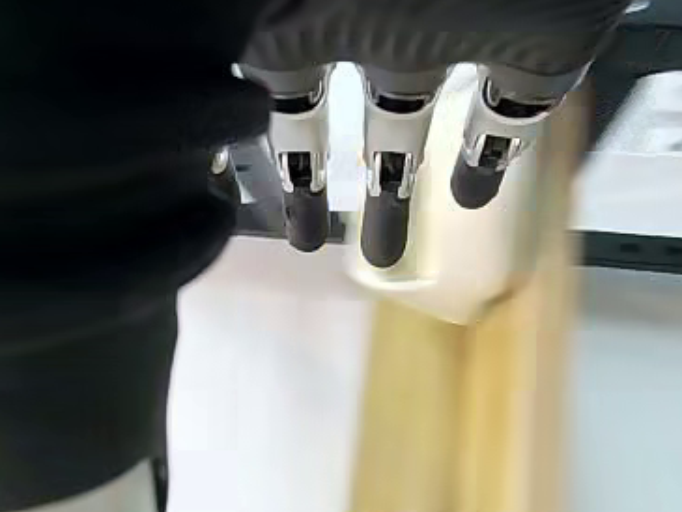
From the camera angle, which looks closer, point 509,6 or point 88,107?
point 88,107

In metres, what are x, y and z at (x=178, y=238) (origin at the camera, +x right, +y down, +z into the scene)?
(-0.017, -0.002, 0.059)

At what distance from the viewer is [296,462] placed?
46.2cm

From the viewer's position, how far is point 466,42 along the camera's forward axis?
79mm

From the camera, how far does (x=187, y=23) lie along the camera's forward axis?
4.9 cm

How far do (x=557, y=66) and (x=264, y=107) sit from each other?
5.1 centimetres

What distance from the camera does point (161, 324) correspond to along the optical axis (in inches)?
2.47

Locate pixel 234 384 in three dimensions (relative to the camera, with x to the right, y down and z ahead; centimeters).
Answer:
(-9.1, 10.9, 48.2)

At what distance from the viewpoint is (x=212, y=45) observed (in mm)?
52

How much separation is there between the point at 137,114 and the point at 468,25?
0.152 ft

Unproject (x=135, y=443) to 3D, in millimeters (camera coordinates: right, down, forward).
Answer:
(-23, 21, 63)

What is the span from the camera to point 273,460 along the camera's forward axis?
465mm

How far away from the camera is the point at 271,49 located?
0.077m

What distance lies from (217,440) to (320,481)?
0.093m

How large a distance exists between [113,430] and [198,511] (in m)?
0.458

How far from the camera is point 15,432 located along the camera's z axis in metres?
0.054

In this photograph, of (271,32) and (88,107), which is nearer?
(88,107)

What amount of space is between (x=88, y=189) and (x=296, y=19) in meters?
0.034

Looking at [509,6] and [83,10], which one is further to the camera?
[509,6]

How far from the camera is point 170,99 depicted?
51mm
